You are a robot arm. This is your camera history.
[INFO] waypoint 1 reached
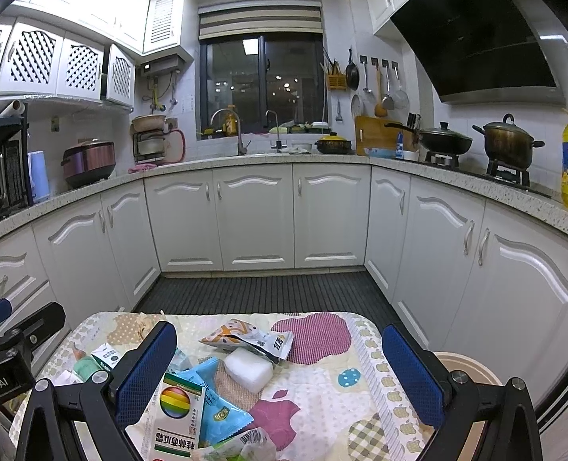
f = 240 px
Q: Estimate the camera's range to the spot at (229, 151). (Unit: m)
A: 1.81 metres
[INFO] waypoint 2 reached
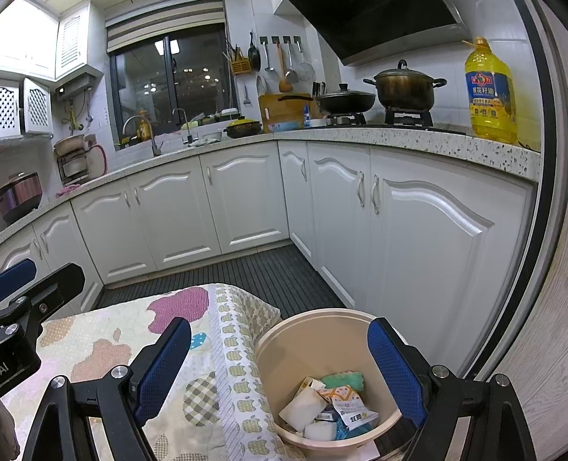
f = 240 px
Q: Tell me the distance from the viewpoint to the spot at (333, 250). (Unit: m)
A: 0.99 metres
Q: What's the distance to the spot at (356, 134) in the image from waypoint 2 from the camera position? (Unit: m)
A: 0.60 metres
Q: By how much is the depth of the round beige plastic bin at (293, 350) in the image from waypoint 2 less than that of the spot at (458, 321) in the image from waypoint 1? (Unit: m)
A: 0.17 metres
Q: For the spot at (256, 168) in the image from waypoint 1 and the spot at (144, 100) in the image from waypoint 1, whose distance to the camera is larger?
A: the spot at (144, 100) in the image from waypoint 1
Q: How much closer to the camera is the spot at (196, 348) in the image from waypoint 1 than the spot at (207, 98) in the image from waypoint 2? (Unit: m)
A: 1.42 metres
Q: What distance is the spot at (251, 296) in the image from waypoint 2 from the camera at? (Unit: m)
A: 0.48 metres
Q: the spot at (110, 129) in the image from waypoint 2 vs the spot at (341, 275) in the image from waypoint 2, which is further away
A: the spot at (110, 129) in the image from waypoint 2
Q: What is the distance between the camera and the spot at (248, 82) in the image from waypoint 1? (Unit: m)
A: 1.80 metres
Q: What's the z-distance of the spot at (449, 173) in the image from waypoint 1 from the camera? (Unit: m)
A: 0.64 metres
